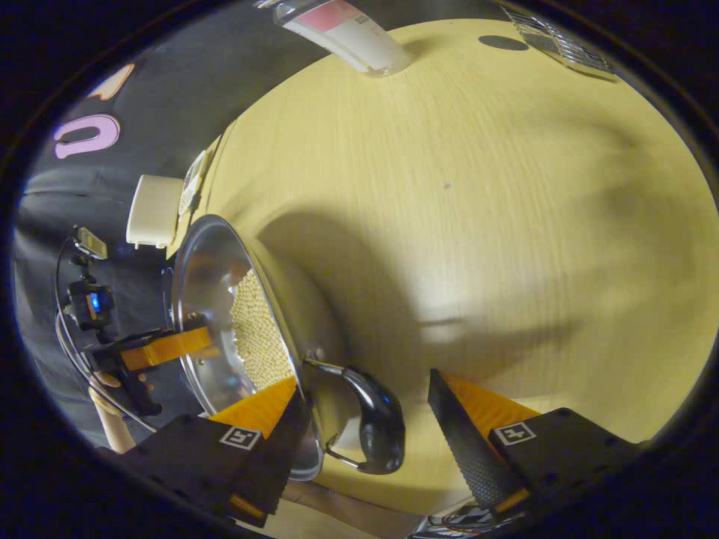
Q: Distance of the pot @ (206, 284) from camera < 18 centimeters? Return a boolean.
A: false
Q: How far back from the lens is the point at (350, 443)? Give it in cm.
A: The camera is 17.6 centimeters from the point at (350, 443).
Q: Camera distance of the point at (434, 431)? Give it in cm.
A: 13.5 centimeters, roughly.
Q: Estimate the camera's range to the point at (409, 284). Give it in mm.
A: I'd estimate 155 millimeters.
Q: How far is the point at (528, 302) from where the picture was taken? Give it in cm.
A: Approximately 11.0 centimeters.
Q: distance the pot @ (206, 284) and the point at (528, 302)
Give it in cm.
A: Around 33.9 centimeters, point to point.
